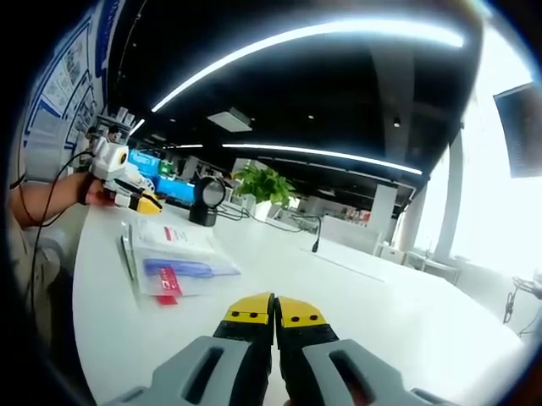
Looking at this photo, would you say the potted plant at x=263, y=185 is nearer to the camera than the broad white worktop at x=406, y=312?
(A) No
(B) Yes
(A) No
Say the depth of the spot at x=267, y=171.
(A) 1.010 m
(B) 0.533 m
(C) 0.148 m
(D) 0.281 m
(A) 1.010 m
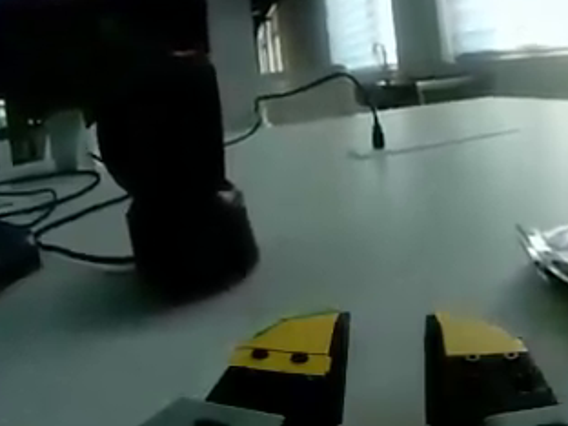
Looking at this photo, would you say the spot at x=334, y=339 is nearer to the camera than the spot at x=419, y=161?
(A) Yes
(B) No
(A) Yes
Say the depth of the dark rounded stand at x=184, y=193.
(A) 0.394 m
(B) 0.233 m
(B) 0.233 m
